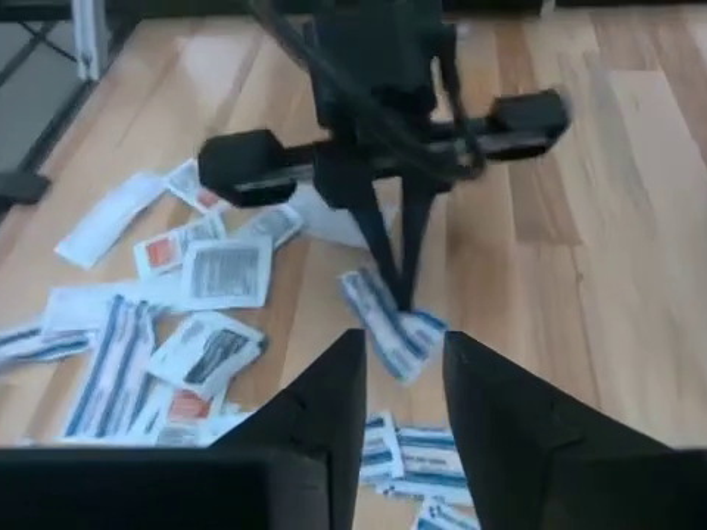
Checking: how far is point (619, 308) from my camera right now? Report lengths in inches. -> 10.5 inches.
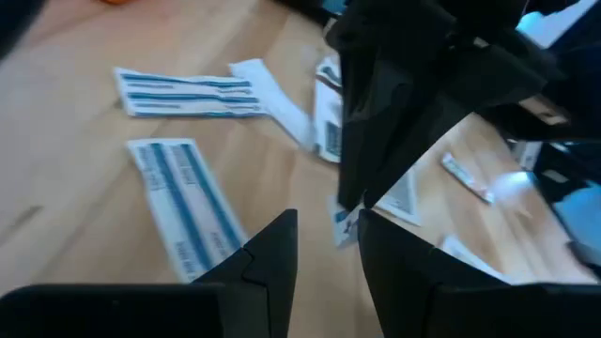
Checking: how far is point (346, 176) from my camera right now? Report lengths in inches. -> 4.9 inches.
